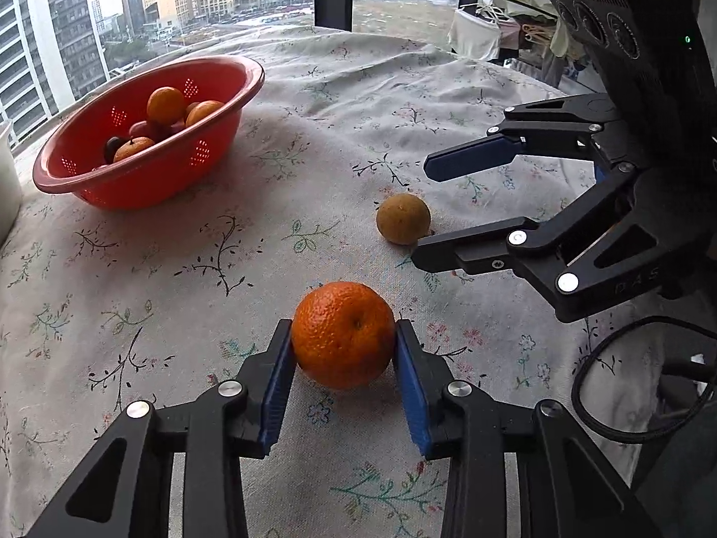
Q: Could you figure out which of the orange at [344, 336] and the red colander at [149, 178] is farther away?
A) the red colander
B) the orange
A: A
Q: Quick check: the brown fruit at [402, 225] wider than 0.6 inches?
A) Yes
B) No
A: A
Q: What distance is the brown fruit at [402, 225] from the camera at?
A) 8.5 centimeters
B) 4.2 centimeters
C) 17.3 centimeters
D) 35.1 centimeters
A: C
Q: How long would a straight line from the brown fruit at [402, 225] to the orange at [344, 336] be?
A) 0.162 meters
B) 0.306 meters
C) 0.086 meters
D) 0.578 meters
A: C
